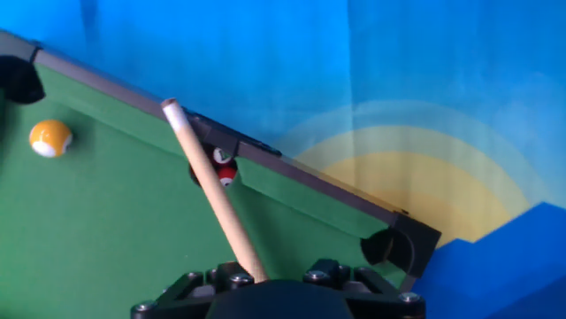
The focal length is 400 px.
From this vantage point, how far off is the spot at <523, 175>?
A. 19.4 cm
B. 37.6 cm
B.
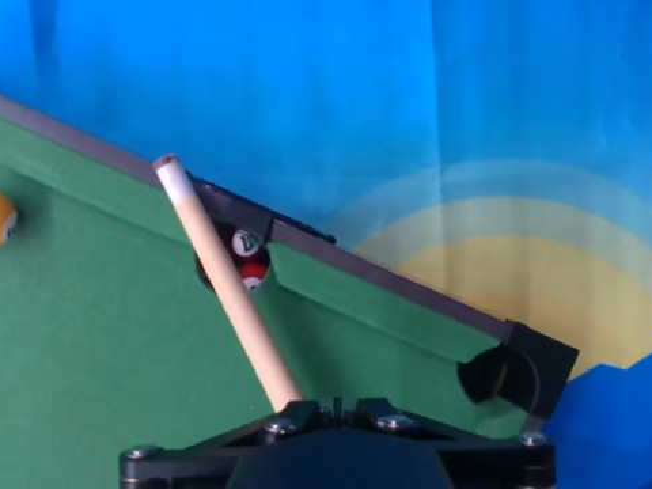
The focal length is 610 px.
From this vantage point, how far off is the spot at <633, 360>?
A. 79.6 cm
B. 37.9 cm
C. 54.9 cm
B.
